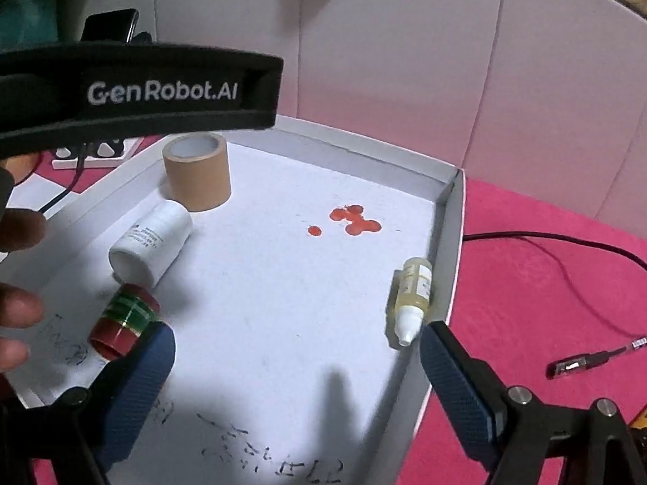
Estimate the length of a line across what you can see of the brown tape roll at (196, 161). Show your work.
Physical size ≈ 4.9 cm
Edge pixels: (168, 178), (228, 166)
Size in the image = √((228 - 168)² + (178 - 166)²) = 61 px
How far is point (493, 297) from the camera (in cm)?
22.1
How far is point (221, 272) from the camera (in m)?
0.227
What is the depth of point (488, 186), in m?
0.335
